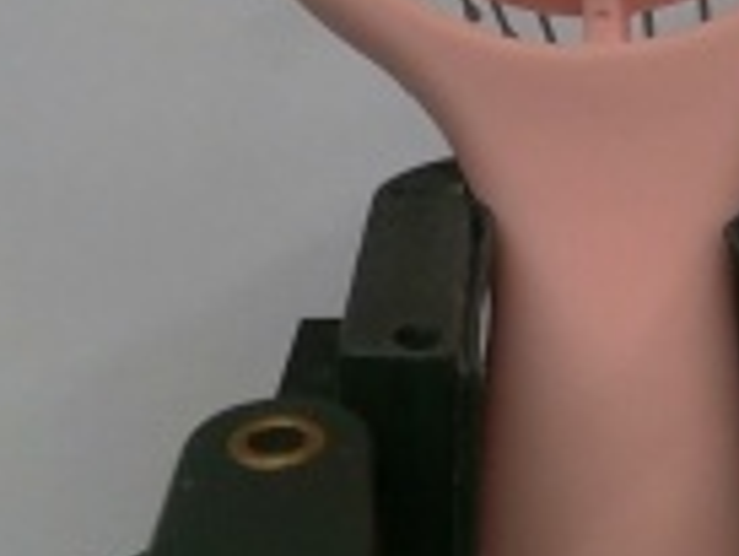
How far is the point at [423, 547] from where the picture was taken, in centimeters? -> 7.2
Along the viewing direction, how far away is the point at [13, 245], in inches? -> 9.0
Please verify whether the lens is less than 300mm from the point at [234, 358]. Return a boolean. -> True
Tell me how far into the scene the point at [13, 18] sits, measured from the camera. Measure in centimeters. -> 26.1
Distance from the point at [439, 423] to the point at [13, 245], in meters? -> 0.175
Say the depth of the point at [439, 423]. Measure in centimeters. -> 7.0
